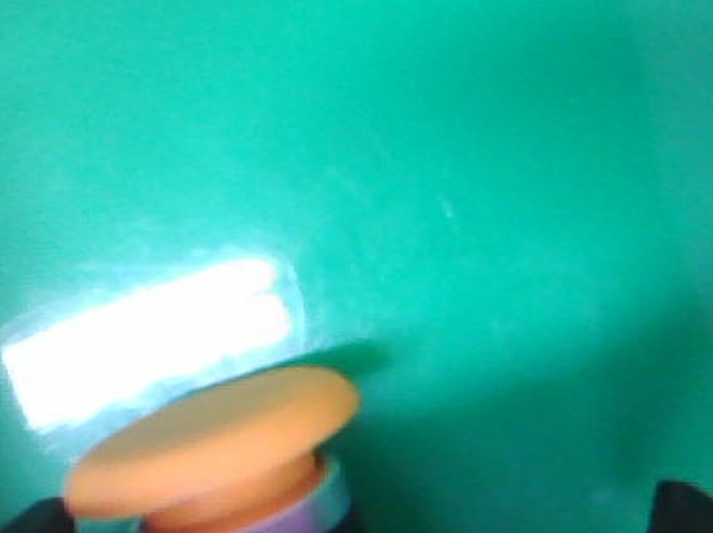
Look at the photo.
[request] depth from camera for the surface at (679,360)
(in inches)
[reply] ~5.6 inches
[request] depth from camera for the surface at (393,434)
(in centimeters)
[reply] ~14.3 centimeters
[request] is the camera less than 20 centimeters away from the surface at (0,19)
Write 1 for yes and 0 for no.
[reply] 1
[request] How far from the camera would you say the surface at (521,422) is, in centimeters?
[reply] ~14.3 centimeters
